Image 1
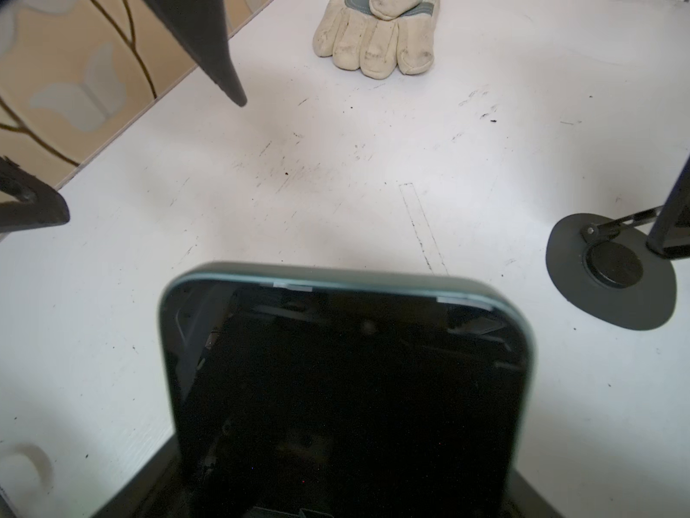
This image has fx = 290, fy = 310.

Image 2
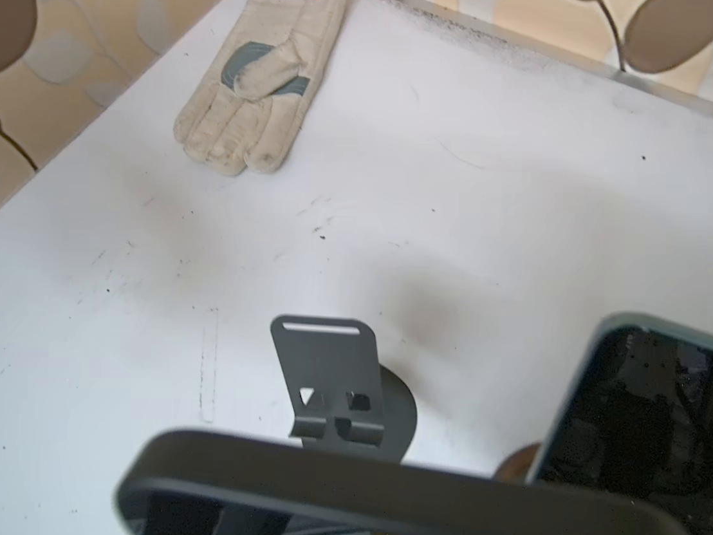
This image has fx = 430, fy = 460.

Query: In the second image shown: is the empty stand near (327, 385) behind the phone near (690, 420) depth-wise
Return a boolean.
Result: True
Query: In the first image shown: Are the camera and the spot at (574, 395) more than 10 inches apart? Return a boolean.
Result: False
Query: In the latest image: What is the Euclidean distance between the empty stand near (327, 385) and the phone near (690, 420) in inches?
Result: 7.1 inches.
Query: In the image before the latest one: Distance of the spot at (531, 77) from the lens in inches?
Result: 12.9 inches.
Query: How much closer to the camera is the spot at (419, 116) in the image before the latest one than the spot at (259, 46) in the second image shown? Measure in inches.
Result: 7.7 inches.
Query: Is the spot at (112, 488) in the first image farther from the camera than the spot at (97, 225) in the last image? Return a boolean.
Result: False
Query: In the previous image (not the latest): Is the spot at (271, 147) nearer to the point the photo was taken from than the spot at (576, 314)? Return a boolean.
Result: False
